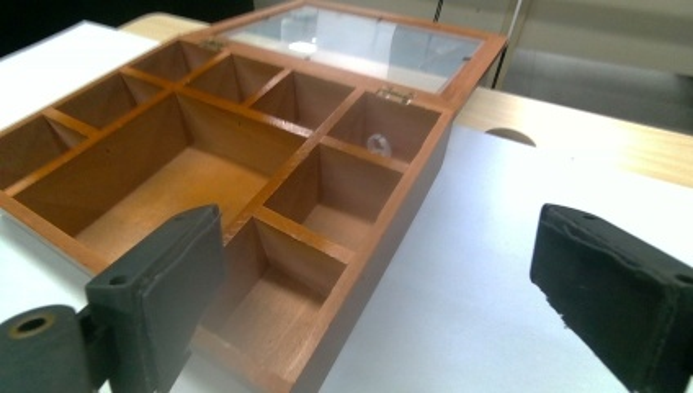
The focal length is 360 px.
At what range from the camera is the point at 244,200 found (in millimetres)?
250

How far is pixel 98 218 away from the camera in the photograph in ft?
0.795

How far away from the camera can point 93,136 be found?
0.226 metres

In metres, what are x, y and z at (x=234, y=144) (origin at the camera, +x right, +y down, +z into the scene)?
(-0.083, -0.038, 0.265)

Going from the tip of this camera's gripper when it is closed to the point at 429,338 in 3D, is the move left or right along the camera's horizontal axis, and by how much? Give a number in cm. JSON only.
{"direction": "right", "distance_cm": 3.5}

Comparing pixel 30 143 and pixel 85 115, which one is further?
pixel 85 115

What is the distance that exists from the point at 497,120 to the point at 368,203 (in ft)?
0.632

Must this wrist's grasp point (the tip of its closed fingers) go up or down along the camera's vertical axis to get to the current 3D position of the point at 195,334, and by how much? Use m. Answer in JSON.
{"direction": "down", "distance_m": 0.048}

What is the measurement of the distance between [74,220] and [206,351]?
0.523 ft

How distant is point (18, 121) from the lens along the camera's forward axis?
0.238 metres

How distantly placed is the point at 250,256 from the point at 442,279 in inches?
4.32

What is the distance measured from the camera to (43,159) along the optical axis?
0.833 feet

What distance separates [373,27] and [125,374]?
15.71 inches

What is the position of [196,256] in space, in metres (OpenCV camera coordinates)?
(-0.033, 0.013, 0.078)

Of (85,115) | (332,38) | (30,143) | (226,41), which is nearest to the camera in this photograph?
(30,143)

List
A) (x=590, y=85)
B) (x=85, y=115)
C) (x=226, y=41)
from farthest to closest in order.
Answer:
1. (x=590, y=85)
2. (x=226, y=41)
3. (x=85, y=115)

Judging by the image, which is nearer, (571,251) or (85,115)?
(571,251)

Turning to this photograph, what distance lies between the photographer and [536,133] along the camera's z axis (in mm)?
331

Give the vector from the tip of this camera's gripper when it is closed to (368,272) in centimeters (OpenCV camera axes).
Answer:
(0.2, 3.1, 6.0)

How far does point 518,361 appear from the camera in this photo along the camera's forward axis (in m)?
0.176

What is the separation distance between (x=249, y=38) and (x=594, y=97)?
174.0cm

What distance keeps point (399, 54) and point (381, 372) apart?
0.883ft

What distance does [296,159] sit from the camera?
0.206 m

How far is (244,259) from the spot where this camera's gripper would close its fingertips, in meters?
0.100

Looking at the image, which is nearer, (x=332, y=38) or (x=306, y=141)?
(x=306, y=141)

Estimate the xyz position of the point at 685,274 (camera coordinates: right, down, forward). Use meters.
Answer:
(0.059, 0.014, 0.062)

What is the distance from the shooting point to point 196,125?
27.5cm
